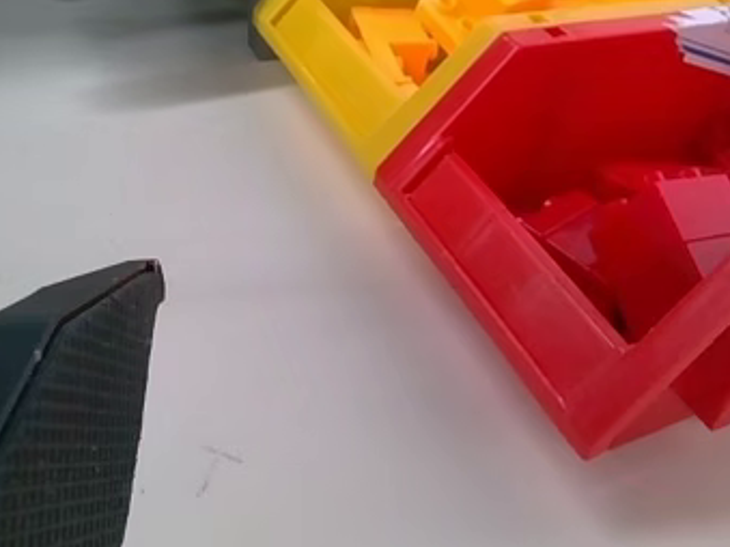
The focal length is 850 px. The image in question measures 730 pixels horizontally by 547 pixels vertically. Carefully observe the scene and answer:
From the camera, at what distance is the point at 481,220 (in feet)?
0.837

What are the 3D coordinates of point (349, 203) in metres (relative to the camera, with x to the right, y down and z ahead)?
(-0.005, -0.026, 0.312)

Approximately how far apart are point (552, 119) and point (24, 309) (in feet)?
0.770

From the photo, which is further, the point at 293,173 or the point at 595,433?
the point at 293,173

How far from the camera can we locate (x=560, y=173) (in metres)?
0.305

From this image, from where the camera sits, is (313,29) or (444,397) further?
(313,29)

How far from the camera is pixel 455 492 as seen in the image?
22.5 centimetres

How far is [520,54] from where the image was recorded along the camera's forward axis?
26.3cm

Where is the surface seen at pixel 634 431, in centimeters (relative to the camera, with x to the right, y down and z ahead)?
(7.7, 4.5, 24.4)

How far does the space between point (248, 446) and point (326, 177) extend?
0.128 metres

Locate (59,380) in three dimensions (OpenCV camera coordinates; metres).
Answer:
(-0.026, 0.009, 0.073)

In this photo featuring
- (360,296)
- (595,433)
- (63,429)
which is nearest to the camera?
(63,429)

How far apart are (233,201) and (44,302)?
226 millimetres

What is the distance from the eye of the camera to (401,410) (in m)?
0.244

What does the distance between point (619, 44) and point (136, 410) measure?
9.29 inches

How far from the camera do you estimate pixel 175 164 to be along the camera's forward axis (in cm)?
31.9

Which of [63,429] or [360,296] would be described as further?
[360,296]

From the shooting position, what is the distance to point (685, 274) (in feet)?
0.740

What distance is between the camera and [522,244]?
0.243 metres

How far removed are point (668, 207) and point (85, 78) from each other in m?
0.246

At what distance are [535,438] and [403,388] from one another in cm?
4.0

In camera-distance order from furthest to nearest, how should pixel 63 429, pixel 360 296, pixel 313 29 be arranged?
pixel 313 29 > pixel 360 296 > pixel 63 429

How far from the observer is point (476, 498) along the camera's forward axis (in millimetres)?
225
